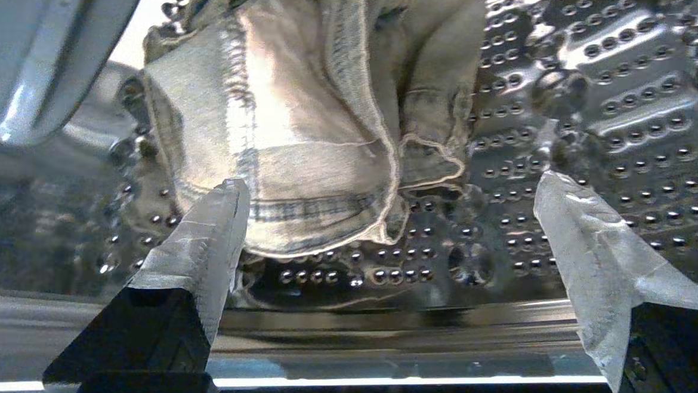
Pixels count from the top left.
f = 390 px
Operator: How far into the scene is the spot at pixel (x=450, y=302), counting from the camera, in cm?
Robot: 25.6cm
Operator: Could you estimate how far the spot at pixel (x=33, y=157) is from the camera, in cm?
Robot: 23.8cm
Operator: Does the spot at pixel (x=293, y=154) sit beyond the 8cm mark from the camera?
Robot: yes
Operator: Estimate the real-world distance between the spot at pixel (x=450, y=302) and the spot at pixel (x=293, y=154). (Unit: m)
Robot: 0.148m
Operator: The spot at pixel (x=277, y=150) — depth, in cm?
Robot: 18.7cm
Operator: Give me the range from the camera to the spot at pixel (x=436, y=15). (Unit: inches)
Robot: 11.3in
